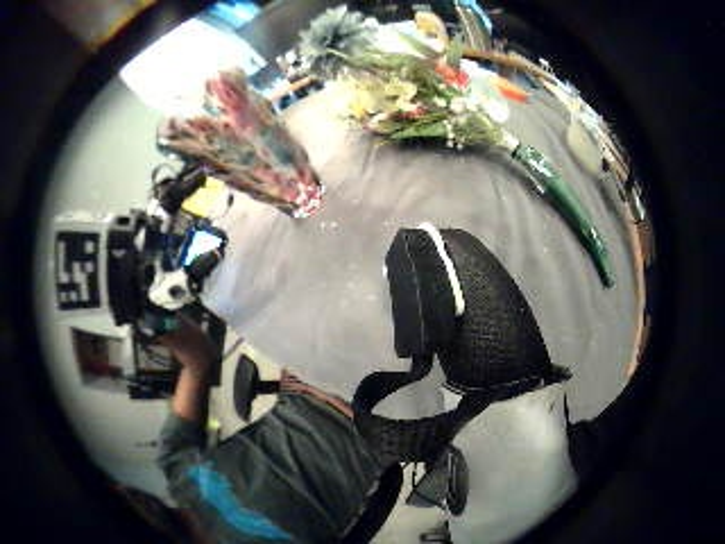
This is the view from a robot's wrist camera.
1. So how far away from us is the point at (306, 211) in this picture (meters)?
Approximately 0.276 m.
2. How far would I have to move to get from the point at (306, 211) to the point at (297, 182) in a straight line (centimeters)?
Approximately 5.7 cm.
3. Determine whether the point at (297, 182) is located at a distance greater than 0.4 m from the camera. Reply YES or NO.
NO.
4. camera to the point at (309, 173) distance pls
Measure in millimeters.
Approximately 231 mm.
